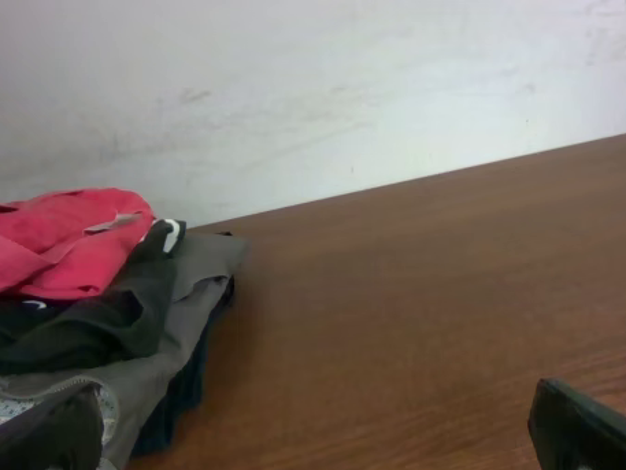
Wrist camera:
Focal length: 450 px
<question>What advance is still needed to bring the fingertips level with the black cloth at (21, 335)? In mm, please.</question>
<answer>160</answer>
<question>In which direction and by how much should the end effector translate sideways to align with the black cloth at (21, 335)? In mm, please. Count left as positive.</question>
<answer>193</answer>
